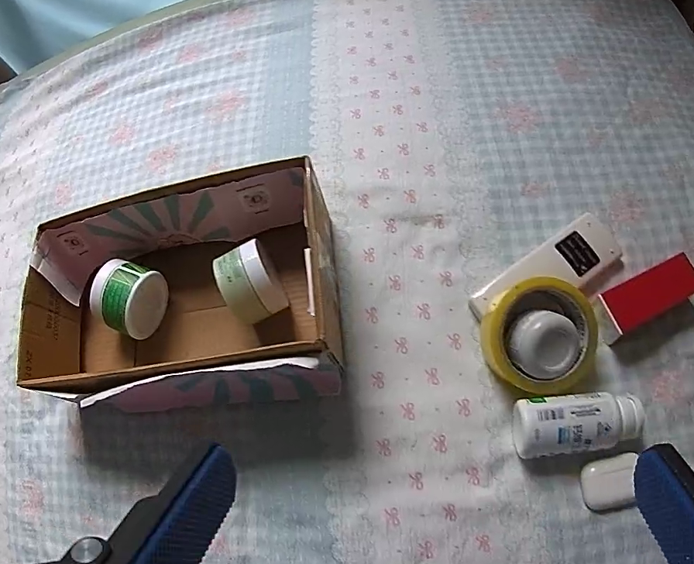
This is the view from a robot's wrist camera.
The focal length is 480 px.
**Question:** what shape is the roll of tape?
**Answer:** it's round, like a ring.

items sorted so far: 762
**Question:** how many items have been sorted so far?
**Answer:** 762 items have been sorted so far.

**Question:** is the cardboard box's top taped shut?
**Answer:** no, it's open

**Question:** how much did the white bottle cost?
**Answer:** i can't tell what it cost from a photo.

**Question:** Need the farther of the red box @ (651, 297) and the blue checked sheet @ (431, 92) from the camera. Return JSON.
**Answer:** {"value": "blue checked sheet"}

